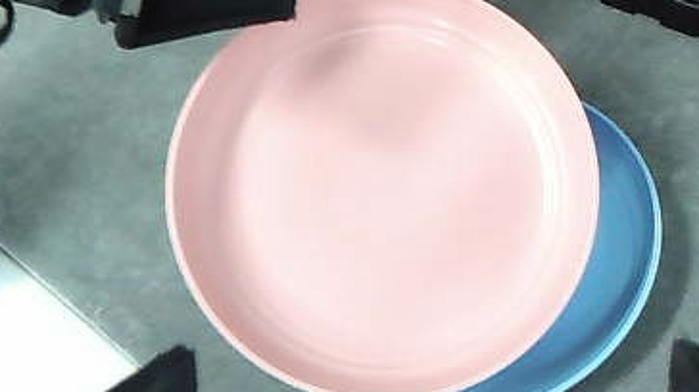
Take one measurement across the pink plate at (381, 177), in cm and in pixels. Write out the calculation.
Actual size ≈ 19.7 cm
Edge pixels: (206, 311), (562, 73)
Apparent size = √((562 − 206)² + (311 − 73)²) = 428 px
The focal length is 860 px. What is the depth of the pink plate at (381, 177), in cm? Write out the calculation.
Depth = focal length × actual size / apparent size = 860 × 19.7 / 428 = 39.6 cm
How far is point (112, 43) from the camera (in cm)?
66.2
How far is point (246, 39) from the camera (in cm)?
41.5
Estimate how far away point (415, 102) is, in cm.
43.1
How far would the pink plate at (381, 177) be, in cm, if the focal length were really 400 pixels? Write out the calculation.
Depth = focal length × actual size / apparent size = 400 × 19.7 / 428 = 18.4 cm
